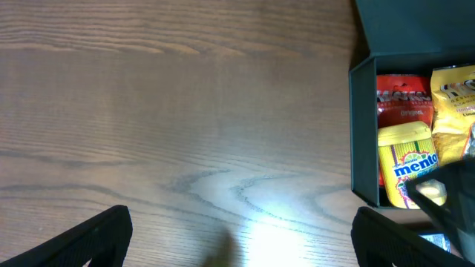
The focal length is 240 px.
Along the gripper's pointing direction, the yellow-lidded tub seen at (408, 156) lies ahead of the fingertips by 0.153m.
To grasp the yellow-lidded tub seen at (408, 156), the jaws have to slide right.
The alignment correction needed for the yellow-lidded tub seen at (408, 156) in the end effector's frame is 0.185m to the right and 0.064m down.
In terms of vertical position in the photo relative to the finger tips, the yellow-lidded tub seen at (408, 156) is further up.
